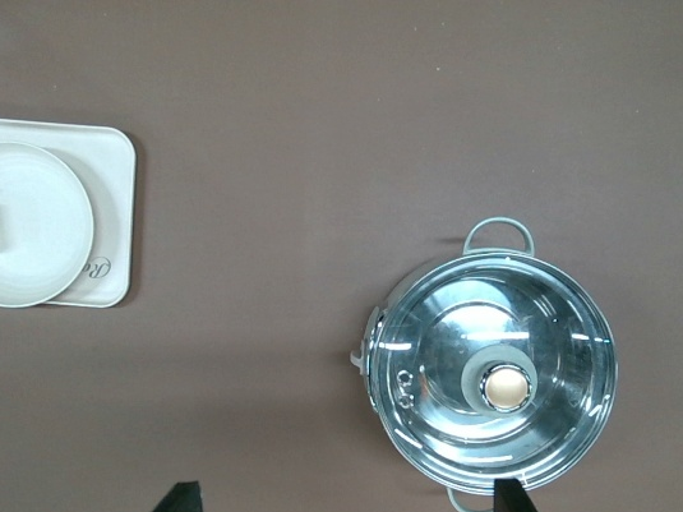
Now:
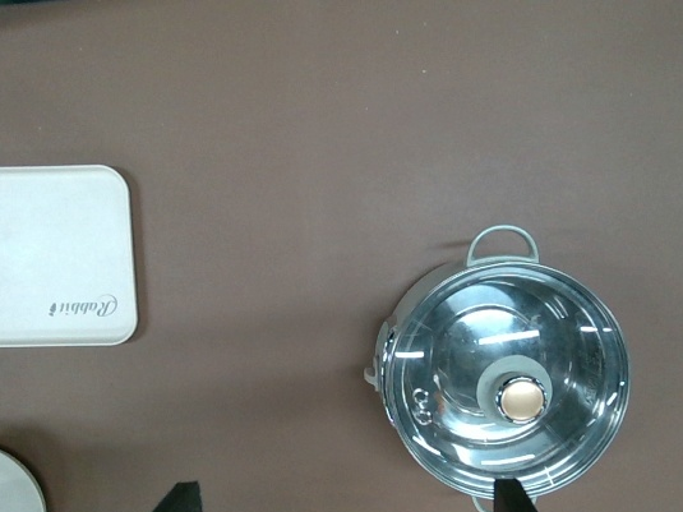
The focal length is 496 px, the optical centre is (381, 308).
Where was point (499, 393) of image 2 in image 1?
[484, 380]
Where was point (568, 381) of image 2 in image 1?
[555, 380]
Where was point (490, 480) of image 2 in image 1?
[470, 475]
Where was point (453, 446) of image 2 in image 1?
[434, 439]
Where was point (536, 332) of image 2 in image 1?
[526, 334]
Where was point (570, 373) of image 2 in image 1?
[557, 372]
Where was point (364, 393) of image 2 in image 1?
[349, 381]
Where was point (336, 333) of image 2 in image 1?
[326, 318]
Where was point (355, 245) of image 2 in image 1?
[354, 231]
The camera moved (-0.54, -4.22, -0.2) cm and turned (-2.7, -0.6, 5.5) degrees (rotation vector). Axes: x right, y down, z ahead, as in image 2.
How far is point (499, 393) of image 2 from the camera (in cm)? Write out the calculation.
Match in image 1: (484, 380)
Lens distortion: small
Without the rotation = (484, 380) rotated by (2.7, 0.6, -5.5) degrees = (494, 346)
Disparity in y = 346 - 393 = -47 px
Pixels from centre = 346 - 308 = 38 px
Depth = (focal length * move down - pixels from centre * move ahead) / disparity = (496 * (-4.22) - 38 * (-0.2)) / (-47) = (-2093.12 - (-7.6)) / (-47) = -2085.52 / (-47) = 44.4 cm
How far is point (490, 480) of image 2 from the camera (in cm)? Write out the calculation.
Match in image 1: (470, 475)
Lens distortion: small
Without the rotation = (470, 475) rotated by (2.7, 0.6, -5.5) degrees = (488, 440)
Disparity in y = 440 - 480 = -40 px
Pixels from centre = 440 - 308 = 132 px
Depth = (focal length * move down - pixels from centre * move ahead) / disparity = (496 * (-4.22) - 132 * (-0.2)) / (-40) = (-2093.12 - (-26.4)) / (-40) = -2066.72 / (-40) = 51.7 cm
